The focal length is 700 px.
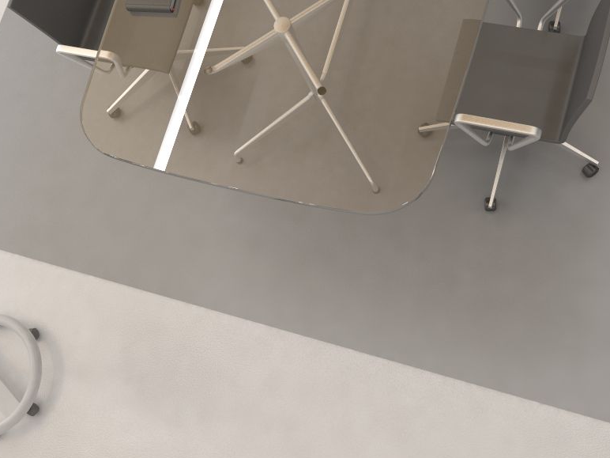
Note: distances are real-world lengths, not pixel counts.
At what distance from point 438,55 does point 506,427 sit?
4.57 feet

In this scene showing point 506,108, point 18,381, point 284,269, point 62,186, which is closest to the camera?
point 506,108

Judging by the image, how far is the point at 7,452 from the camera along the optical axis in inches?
123

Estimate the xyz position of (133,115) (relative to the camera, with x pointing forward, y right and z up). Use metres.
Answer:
(2.53, -0.61, 0.40)

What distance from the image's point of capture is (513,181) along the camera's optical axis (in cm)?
284

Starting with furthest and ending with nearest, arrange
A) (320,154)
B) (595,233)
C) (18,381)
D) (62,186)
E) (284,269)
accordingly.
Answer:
(62,186)
(18,381)
(284,269)
(595,233)
(320,154)

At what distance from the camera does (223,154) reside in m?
2.40

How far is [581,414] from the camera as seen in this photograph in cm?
255

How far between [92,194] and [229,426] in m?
1.28

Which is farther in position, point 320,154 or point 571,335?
point 571,335

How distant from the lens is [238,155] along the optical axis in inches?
93.8

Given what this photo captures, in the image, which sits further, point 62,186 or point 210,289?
point 62,186

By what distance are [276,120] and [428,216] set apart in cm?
86

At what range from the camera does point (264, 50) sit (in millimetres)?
2464

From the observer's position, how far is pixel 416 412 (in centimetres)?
271

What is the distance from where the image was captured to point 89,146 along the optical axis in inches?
135

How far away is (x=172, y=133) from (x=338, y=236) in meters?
0.87

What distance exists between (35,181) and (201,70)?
4.49 ft

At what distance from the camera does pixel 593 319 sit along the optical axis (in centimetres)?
262

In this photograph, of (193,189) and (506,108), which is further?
(193,189)

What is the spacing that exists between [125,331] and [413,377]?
1.29m

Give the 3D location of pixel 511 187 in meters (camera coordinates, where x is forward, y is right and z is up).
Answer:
(2.84, 0.84, 0.17)

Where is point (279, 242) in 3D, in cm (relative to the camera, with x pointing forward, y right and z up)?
(304, -11, -6)
